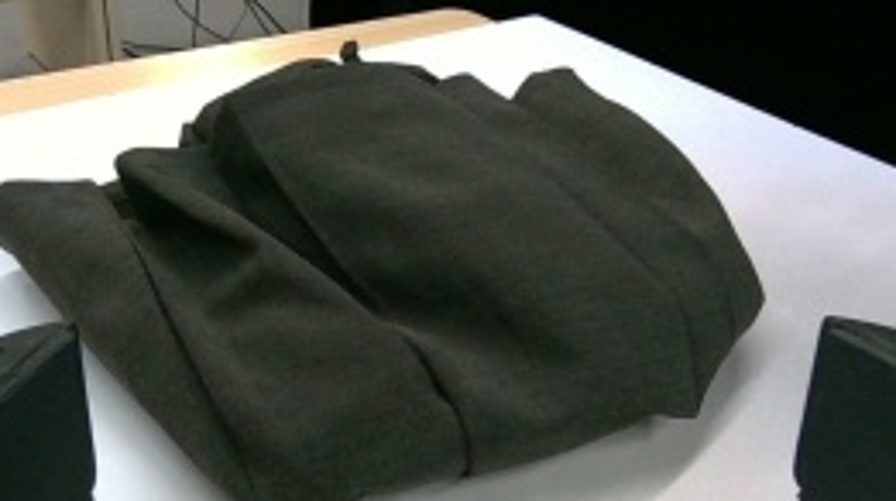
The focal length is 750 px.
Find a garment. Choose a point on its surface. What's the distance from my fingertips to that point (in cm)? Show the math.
Where the fingertips would meet: at (448, 341), depth: about 11.4 cm
Garment: at (396, 276), depth: about 26.1 cm
Ahead = object depth - fingertip depth = 26.1 - 11.4 = 14.7 cm
Right of the fingertips: about -0.6 cm
Down from the fingertips: about -1.3 cm
Total distance = sqrt(ahead^2 + right^2 + down^2) = sqrt(14.7^2 + (-0.6)^2 + (-1.3)^2) = 14.8 cm
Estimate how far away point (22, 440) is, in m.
0.076
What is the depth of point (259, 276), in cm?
25.6
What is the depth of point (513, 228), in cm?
26.4
